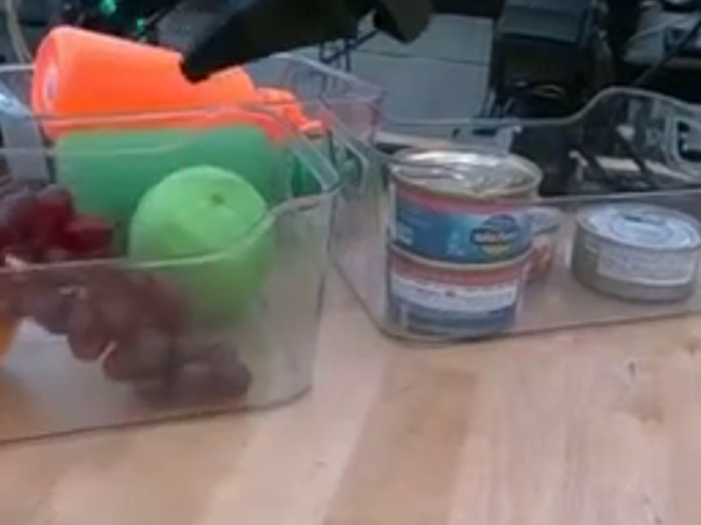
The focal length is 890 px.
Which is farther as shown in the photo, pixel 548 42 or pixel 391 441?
pixel 548 42

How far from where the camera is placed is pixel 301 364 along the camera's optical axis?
0.429 meters

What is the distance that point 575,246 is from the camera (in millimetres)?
494

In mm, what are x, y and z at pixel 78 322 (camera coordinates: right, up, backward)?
(-112, -25, -380)

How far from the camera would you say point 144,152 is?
542 mm

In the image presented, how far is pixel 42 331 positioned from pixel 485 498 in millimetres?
195

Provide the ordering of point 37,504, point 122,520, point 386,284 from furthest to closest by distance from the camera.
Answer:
point 386,284
point 37,504
point 122,520

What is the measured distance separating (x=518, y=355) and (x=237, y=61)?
0.213 metres

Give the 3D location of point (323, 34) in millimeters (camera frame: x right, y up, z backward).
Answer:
(-11, 103, -410)

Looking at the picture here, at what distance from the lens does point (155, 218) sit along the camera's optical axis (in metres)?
0.454

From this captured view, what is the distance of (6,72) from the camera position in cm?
61.1

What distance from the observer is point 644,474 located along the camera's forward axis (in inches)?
14.96

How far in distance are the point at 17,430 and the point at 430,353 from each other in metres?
0.205

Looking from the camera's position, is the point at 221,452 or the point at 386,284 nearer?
the point at 221,452

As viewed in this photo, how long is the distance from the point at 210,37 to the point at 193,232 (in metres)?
0.100

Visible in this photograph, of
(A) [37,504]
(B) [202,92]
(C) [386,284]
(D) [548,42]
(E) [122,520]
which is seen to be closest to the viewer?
(E) [122,520]

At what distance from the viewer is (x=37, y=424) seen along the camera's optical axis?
0.395 metres

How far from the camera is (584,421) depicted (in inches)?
16.51

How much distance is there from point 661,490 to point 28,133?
413 millimetres

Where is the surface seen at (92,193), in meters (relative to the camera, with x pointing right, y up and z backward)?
(-0.149, 0.040, -0.537)

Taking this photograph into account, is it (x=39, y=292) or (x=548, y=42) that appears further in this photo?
(x=548, y=42)

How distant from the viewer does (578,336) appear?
1.651 feet

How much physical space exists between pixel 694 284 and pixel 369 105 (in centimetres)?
23.8
